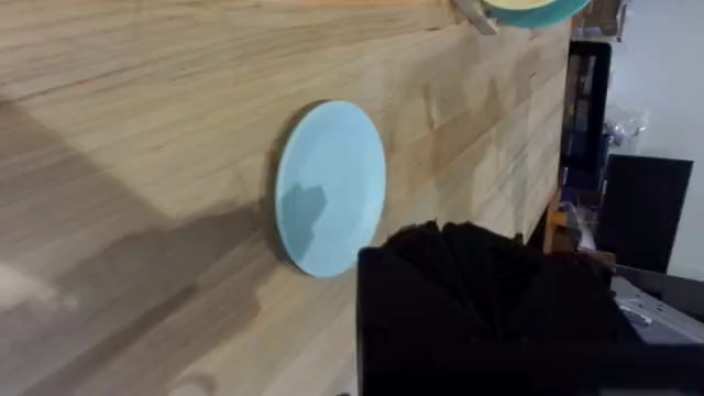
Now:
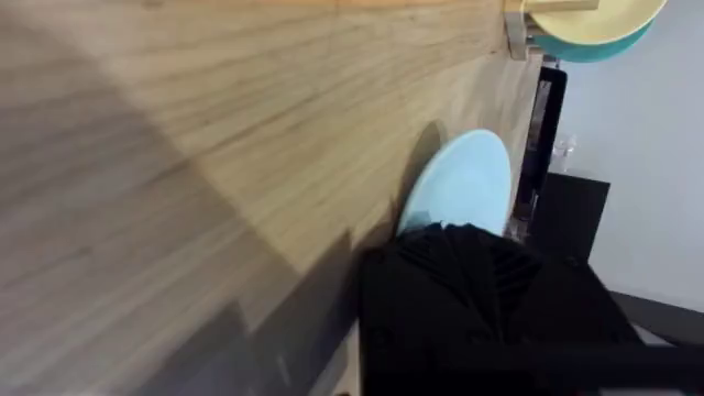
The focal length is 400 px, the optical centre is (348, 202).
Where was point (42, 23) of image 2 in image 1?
out of view
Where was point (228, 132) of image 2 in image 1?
[28, 90]
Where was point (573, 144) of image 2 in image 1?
[645, 122]
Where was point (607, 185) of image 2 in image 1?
[690, 163]
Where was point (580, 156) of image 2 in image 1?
[655, 134]
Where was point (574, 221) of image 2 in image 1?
[652, 206]
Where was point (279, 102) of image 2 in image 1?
[82, 72]
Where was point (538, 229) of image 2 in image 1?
[610, 217]
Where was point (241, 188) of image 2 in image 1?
[52, 129]
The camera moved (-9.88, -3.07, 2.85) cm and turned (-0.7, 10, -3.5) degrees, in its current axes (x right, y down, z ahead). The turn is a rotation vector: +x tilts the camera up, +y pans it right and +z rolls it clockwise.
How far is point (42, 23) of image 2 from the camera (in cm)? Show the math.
In image 1: out of view, so can't triangulate
Depth ≈ 5.0 cm
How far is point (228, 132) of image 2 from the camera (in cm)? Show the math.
In image 1: (28, 90)
Lens distortion: small
With the camera's turn undone = (28, 90) rotated by (0.7, -10, 3.5) degrees = (-99, 39)
Disparity in x = -99 - 228 = -327 px
Pixels from centre = -99 - 348 = -447 px
Depth = (focal length * move right - pixels from centre * move ahead) / disparity = (400 * (-9.88) - (-447) * 2.85) / (-327) = (-3952 - (-1273.95)) / (-327) = -2678.05 / (-327) = 8.2 cm
